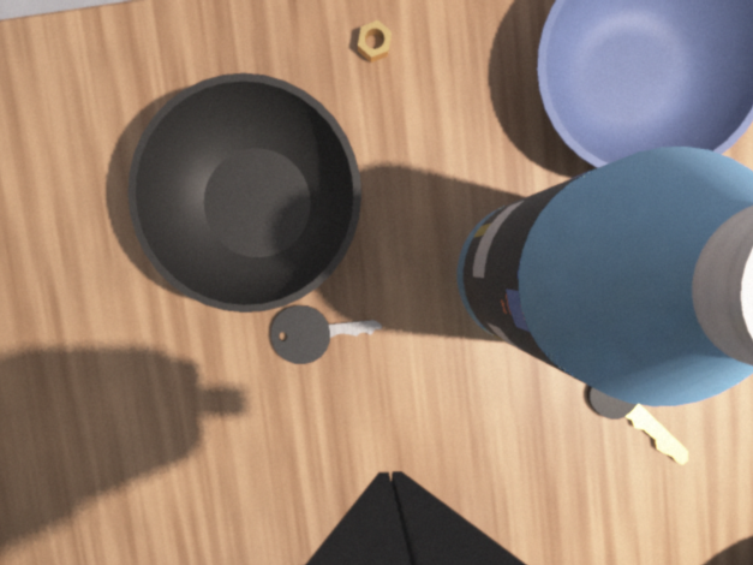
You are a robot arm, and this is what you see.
Q1. to point at the bowl @ 653,73 how must the gripper move in left right and up down
A1. Approximately 118 millimetres right and 95 millimetres up.

Q2. How far into the scene is the bottle, counting from the camera?
A2. That's 114 millimetres.

Q3. How far laterally do the gripper fingers have to travel to be aligned with the bowl @ 244,192?
A3. Should be 53 millimetres left.

Q4. How far are the fingers' ends from the nut?
A4. The gap is 189 millimetres.

